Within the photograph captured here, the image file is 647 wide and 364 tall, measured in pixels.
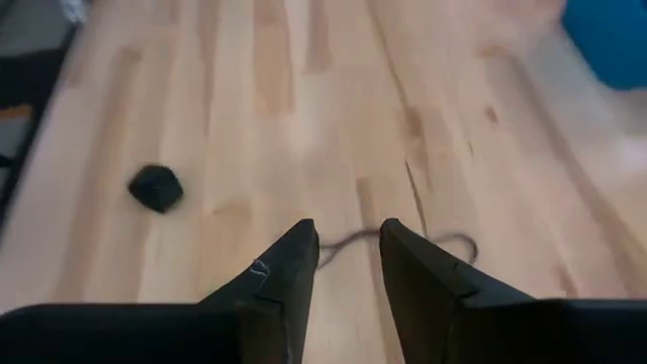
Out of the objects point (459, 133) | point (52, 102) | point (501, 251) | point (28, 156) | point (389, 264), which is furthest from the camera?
point (52, 102)

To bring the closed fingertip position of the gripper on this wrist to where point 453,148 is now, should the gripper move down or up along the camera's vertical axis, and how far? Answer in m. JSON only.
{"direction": "up", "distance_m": 0.044}

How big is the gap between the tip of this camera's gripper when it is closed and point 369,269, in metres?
0.137

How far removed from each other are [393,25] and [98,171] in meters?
0.332

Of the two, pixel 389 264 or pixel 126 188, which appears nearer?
pixel 389 264

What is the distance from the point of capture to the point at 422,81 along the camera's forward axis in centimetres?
31.2

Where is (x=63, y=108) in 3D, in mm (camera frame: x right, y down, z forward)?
(-282, -77, 355)

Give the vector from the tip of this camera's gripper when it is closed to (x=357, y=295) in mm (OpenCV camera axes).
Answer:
(14, 62, 119)

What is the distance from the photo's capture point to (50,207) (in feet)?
0.969

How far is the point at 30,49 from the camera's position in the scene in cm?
41.4

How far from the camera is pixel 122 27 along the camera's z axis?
41.3 cm

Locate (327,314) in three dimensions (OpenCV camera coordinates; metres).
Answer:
(0.004, 0.093, 0.225)

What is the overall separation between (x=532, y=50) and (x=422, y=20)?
0.368 feet

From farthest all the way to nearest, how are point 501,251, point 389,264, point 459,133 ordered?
point 459,133 > point 501,251 > point 389,264

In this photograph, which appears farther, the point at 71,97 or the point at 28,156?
the point at 71,97

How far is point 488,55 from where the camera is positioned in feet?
1.040

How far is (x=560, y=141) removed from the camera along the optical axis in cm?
26.4

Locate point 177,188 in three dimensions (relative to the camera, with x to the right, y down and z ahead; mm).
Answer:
(-119, 8, 270)

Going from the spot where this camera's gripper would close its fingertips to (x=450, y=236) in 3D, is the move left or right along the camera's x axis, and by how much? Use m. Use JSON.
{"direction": "right", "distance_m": 0.083}

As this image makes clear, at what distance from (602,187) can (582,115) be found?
0.068m

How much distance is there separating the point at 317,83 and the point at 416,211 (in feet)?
0.527

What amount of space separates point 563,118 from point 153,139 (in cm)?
37.1

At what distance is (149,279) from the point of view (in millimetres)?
252

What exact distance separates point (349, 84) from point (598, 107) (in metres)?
0.215

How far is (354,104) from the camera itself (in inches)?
12.16

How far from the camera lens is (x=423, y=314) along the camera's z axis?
0.073 metres
